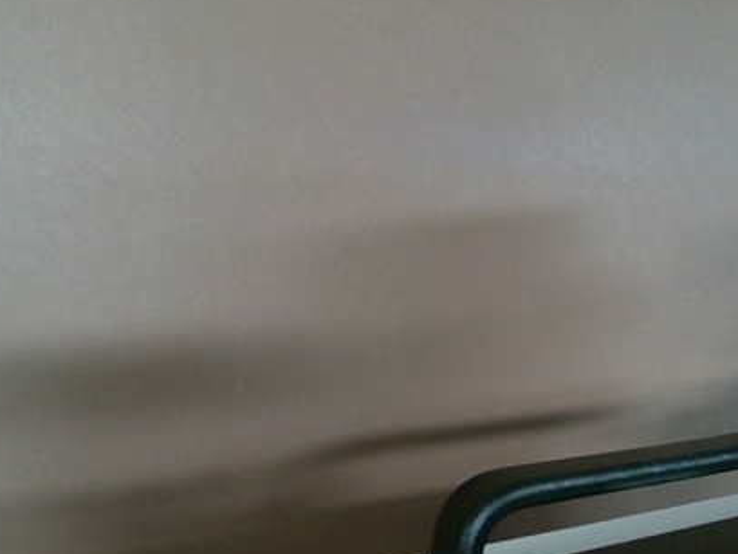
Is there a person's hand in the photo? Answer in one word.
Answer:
No
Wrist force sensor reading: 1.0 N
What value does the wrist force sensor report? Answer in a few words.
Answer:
1.0 N
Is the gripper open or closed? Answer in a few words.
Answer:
Can't tell from this view
Which sits further from the lens, the surface at (125, 331) or the handle at pixel (637, 482)?
Answer:
The surface at (125, 331).
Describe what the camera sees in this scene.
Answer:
Most of the view is a plain grey-brown surface with several soft, dark shadows across it. In the lower right corner there is a dark, rounded bar with a bend in it, and a pale strip shows beneath it.
